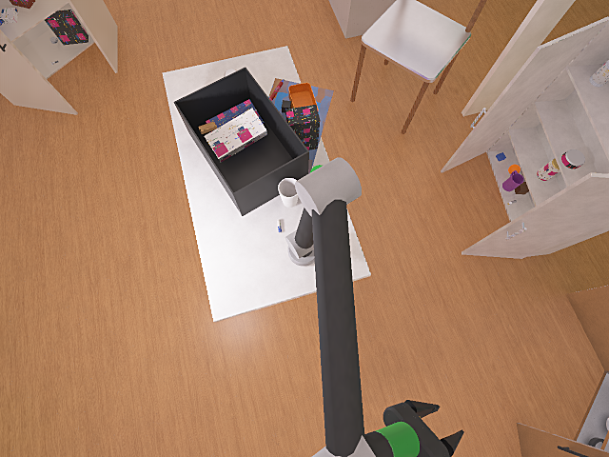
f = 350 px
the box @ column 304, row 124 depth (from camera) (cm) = 109
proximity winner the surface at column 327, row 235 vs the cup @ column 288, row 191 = surface at column 327, row 235
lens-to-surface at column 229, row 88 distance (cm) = 118
